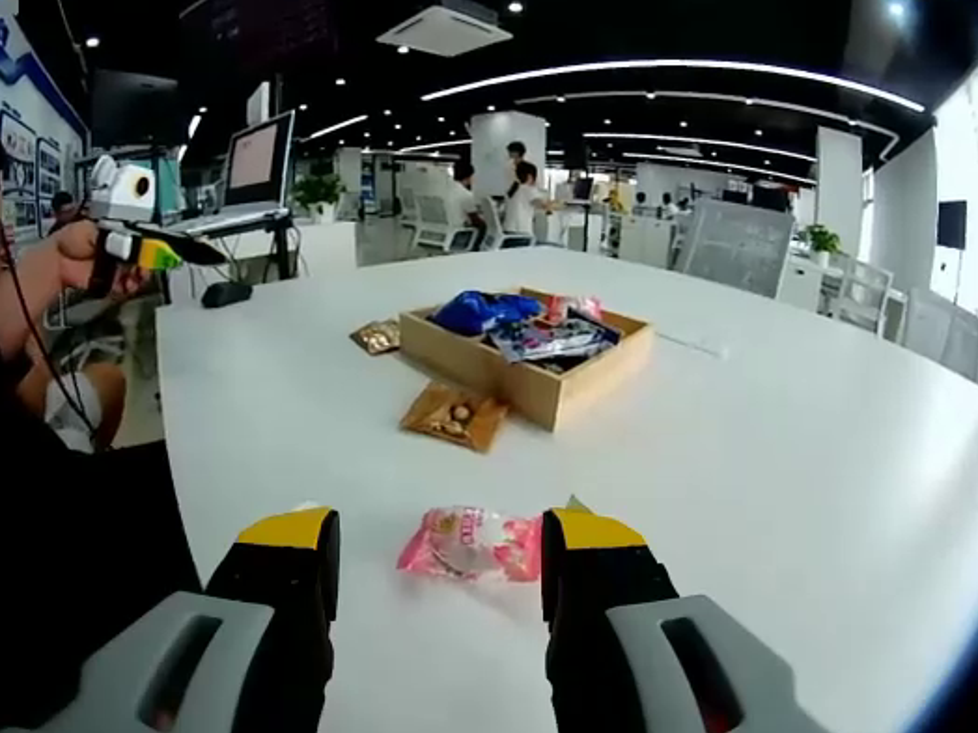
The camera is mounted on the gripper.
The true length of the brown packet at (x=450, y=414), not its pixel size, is 7 centimetres.
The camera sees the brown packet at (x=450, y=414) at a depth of 30 centimetres.
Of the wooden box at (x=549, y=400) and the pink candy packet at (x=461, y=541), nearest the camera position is the pink candy packet.
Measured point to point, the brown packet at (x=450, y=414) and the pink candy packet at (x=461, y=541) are 14 centimetres apart.
